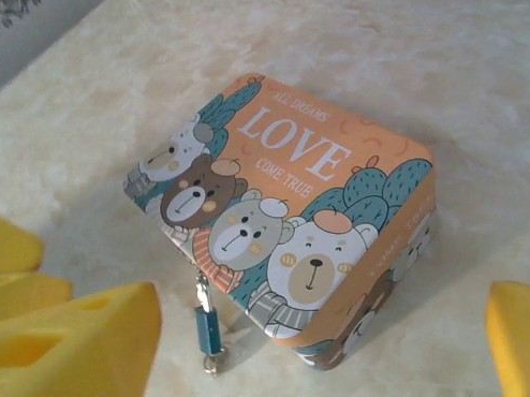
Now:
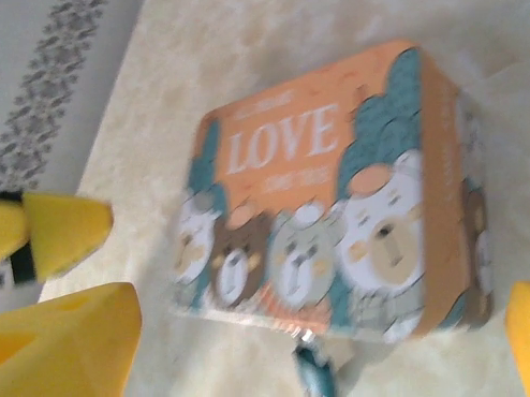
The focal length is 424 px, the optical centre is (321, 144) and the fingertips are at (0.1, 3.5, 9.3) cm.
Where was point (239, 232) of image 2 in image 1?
[214, 178]
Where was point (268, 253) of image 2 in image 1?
[225, 210]
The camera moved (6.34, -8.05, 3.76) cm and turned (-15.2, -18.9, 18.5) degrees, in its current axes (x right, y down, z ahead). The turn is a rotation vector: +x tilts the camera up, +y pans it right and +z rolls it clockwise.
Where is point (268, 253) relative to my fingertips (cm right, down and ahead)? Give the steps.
Match in image 1: (225, 210)
Lens distortion: small
Corrected for the turn = (225, 210) rotated by (15.2, 18.9, -18.5) degrees = (372, 102)
Parallax in y = 102 - 253 = -151 px
Pixels from centre = 102 - 144 = -42 px
Depth = (focal length * move down - pixels from centre * move ahead) / parallax = (424 * (-8.05) - (-42) * 3.76) / (-151) = (-3413.2 - (-157.92)) / (-151) = -3255.28 / (-151) = 21.6 cm
Right of the camera = (x - centre x) * depth / focal length = (268 - 321) * 21.6 / 424 = -2.7 cm
Down from the camera = (y - centre y) * depth / focal length = (253 - 144) * 21.6 / 424 = 5.6 cm
Offset = (right, down, depth) - fingertips = (-2.7, 5.6, 21.6) - (0.1, 3.5, 9.3) = (-2.8, 2.1, 12.3) cm
Between the fingers? no
